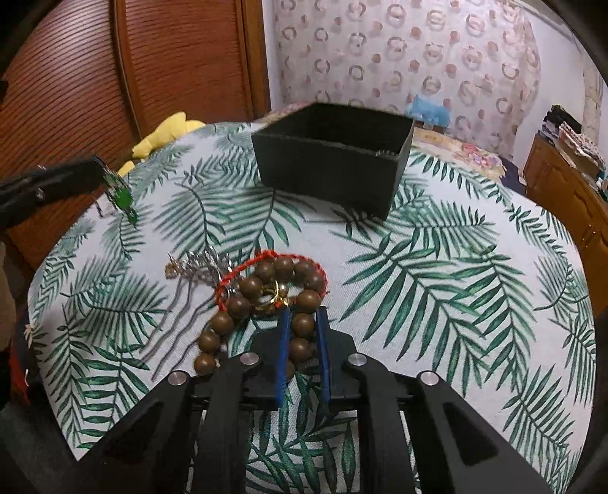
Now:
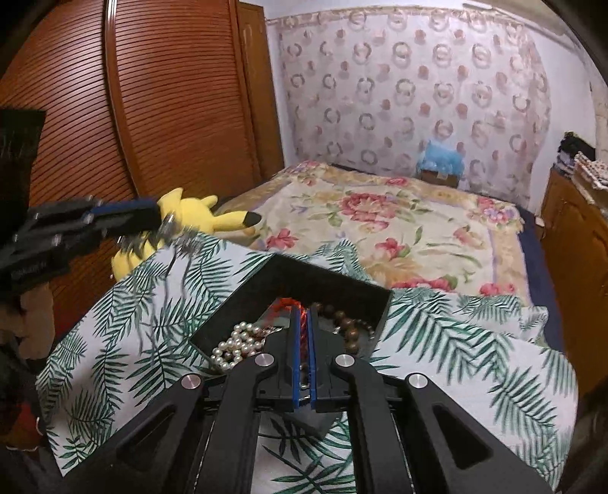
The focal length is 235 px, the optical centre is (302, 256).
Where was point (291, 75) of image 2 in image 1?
[283, 27]
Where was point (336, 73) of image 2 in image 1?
[329, 27]
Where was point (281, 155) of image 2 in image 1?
[268, 101]
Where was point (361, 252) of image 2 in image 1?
hidden
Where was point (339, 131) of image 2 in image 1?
[328, 80]
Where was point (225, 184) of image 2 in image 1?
[220, 119]
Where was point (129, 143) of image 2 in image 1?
[132, 76]
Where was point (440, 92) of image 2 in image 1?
[430, 51]
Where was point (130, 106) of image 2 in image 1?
[136, 44]
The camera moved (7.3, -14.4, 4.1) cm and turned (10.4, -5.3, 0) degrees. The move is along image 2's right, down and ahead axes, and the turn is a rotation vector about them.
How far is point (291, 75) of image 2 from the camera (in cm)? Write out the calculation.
In image 1: (283, 27)
Lens distortion: too large to triangulate
Depth by eye ~ 167.4 cm
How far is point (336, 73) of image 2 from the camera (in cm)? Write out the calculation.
In image 1: (329, 27)
Lens distortion: too large to triangulate
Depth by eye ~ 149.2 cm
